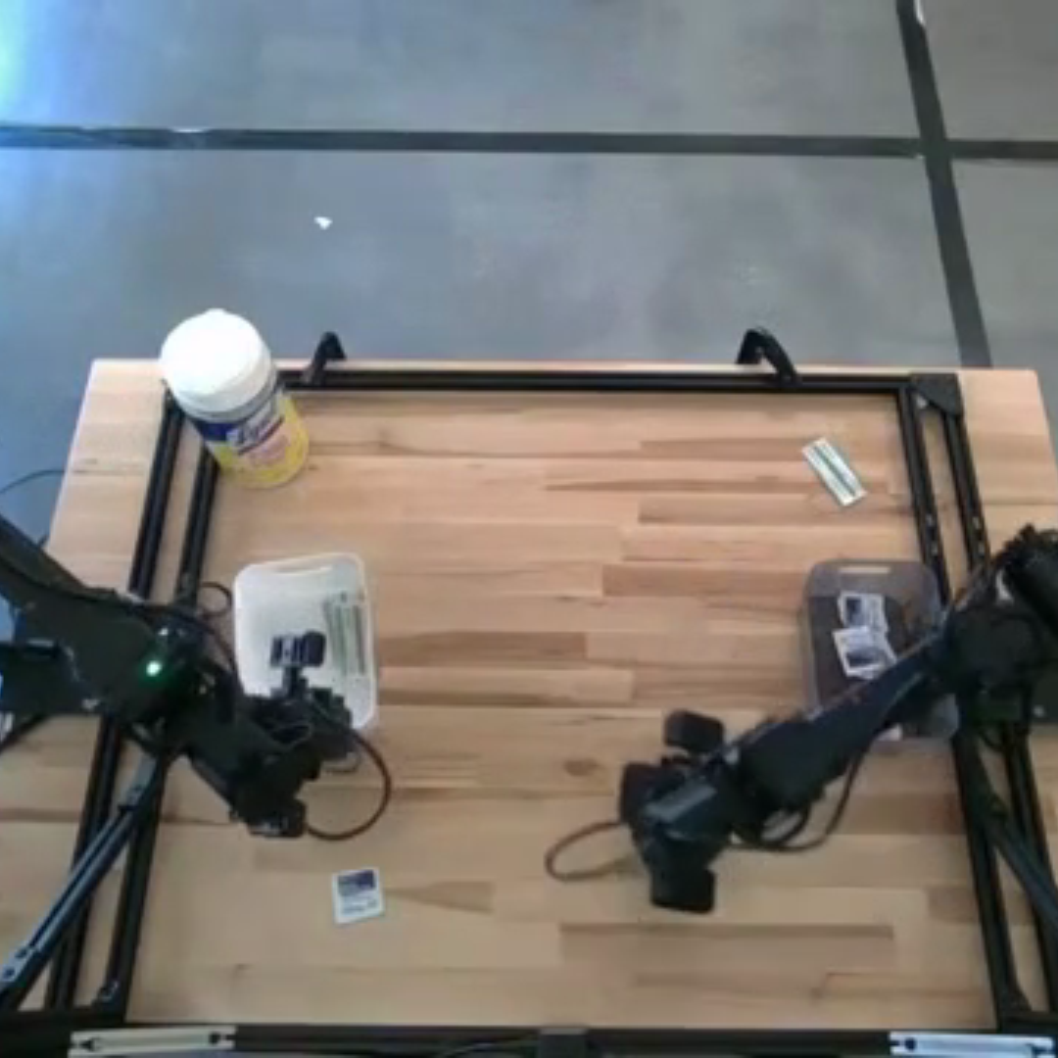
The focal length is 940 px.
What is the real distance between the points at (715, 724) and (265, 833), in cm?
43.6
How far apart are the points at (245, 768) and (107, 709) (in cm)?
10.6
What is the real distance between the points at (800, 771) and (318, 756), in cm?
38.9
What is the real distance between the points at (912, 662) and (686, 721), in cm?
28.9
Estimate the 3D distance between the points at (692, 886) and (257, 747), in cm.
42.0
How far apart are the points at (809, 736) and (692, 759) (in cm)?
21.2
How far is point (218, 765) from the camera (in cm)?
69.4
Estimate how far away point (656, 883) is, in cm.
86.2
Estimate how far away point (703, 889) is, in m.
0.863
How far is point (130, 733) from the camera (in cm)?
69.0
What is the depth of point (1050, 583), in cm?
66.7
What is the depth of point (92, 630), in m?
0.682
